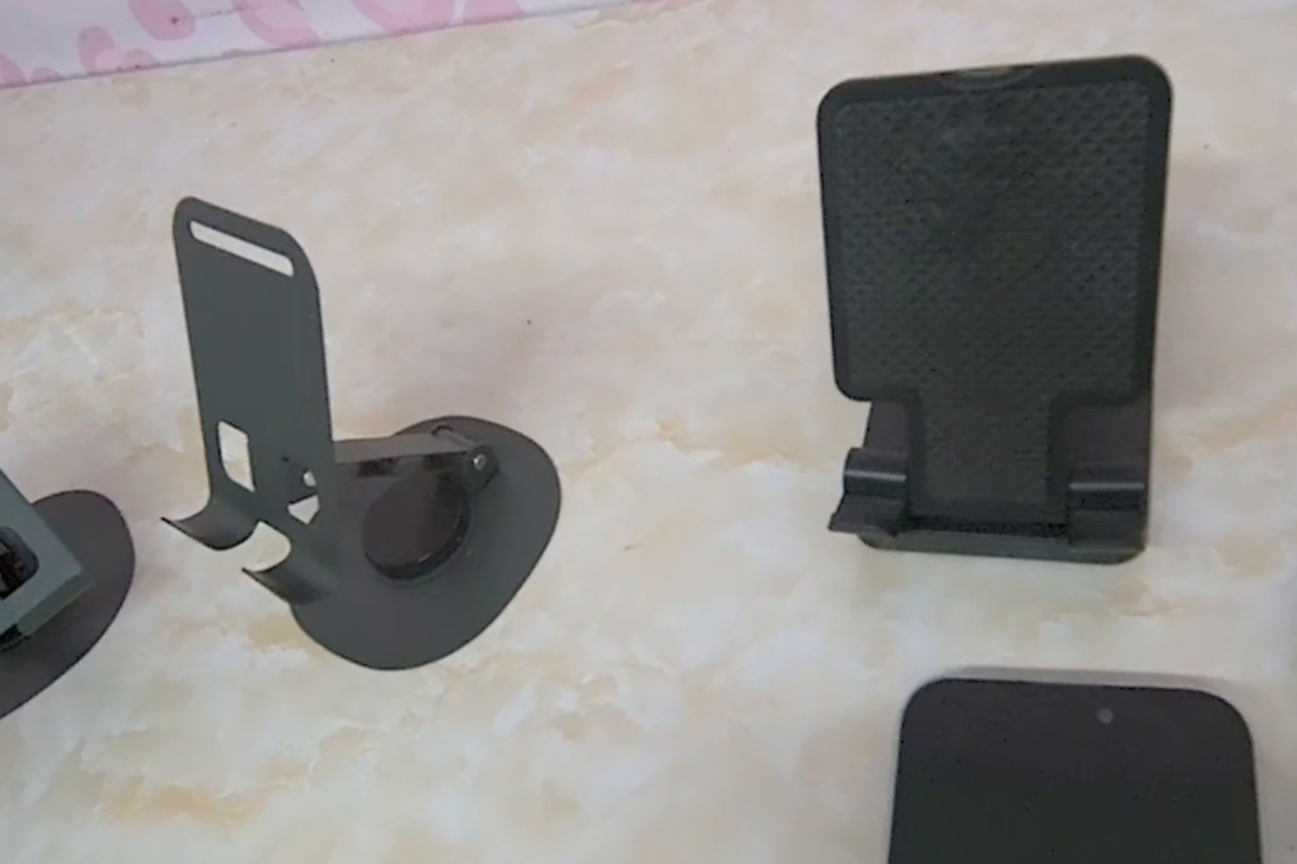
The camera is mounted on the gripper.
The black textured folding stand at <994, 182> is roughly 6.7 centimetres across.
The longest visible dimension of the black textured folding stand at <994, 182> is 10.3 centimetres.
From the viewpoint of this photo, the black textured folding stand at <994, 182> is 22.6 centimetres away.
